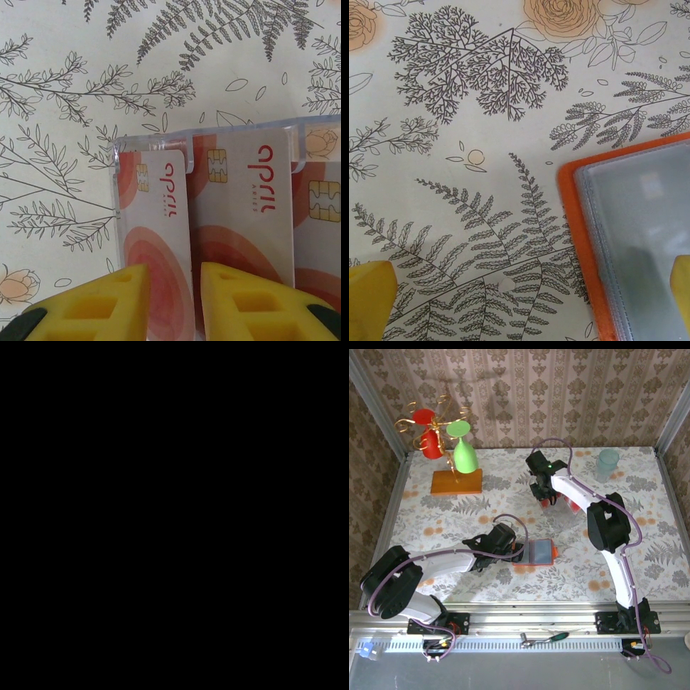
The forward distance from the fingertips along the approach axis to the card holder near column 653, row 227 is 31 millimeters.
The left-right offset of the card holder near column 653, row 227 with respect to the end effector is 55 millimeters to the right.
